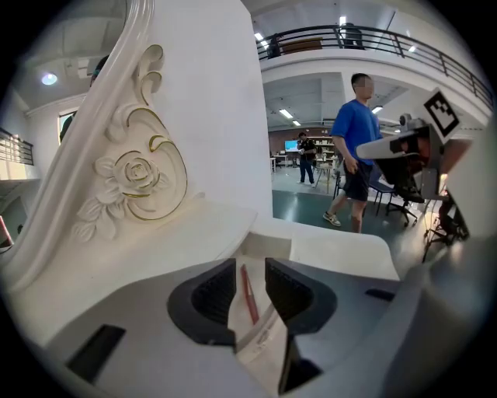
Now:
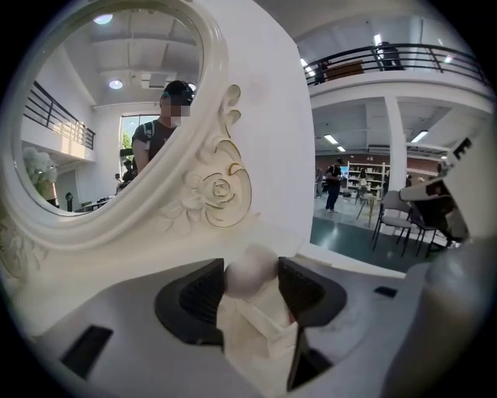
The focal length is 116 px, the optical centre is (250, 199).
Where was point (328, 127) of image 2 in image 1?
[283, 102]
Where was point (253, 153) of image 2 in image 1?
[188, 123]
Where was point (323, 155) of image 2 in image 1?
[278, 131]
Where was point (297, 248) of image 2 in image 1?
[247, 227]
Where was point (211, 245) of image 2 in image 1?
[148, 243]
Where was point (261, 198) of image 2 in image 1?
[206, 176]
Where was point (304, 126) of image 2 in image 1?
[253, 94]
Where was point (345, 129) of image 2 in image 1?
[300, 103]
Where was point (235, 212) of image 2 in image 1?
[169, 197]
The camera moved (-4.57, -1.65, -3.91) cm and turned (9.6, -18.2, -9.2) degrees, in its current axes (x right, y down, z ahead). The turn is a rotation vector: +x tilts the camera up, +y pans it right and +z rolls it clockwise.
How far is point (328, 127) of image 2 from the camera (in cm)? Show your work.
Match in image 1: (283, 102)
Lens distortion: too large to triangulate
Depth by eye ≈ 308.1 cm
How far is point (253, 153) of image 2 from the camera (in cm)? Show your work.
Match in image 1: (188, 123)
Lens distortion: too large to triangulate
Depth by eye ≈ 32.2 cm
